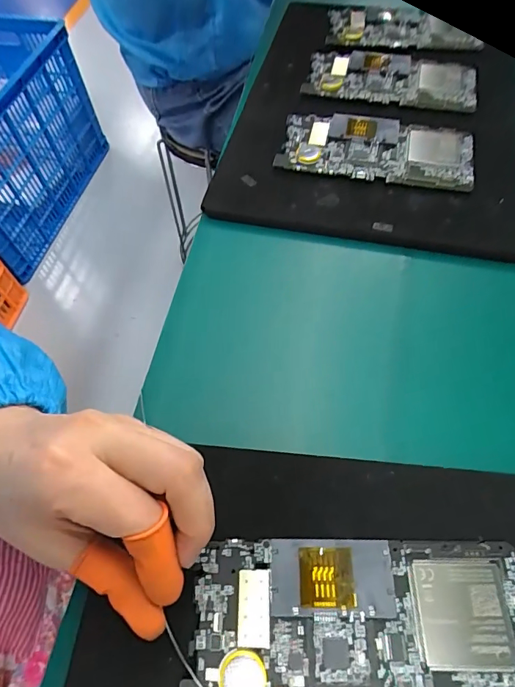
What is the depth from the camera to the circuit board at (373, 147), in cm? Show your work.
Edge pixels: (284, 142), (474, 161)
Real size across the line of sight ~ 15.2 cm
Size in the image = sqrt((474 - 284)**2 + (161 - 142)**2) = 191 px
Focal length ~ 420 px
Distance = focal length * real size / size in the image = 420 * 15.2 / 191 = 33.4 cm
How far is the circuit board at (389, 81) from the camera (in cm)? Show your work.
Edge pixels: (309, 70), (477, 89)
Real size across the line of sight ~ 15.0 cm
Size in the image = sqrt((477 - 309)**2 + (89 - 70)**2) = 169 px
Distance = focal length * real size / size in the image = 420 * 15.0 / 169 = 37.3 cm
